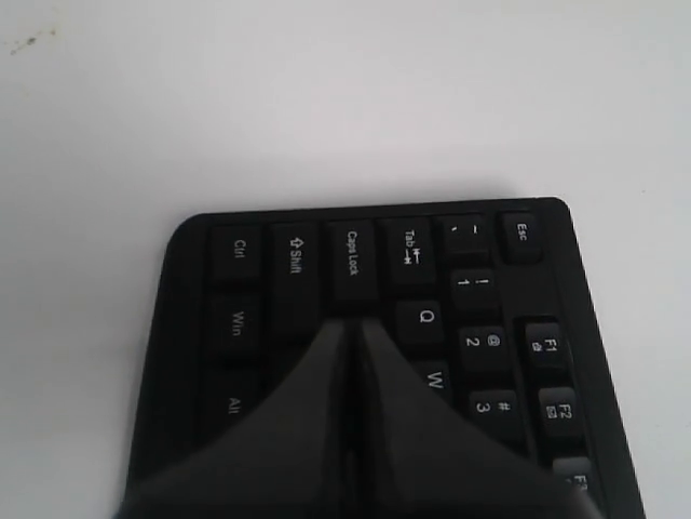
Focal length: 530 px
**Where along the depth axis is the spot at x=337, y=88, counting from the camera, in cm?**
22.5cm

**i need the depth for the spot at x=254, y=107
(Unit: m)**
0.219m

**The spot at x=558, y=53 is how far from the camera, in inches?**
9.4in

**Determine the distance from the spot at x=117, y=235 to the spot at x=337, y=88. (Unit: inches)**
4.2in

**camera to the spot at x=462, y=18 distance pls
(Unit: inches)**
9.6in

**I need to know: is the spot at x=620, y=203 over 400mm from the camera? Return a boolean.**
False

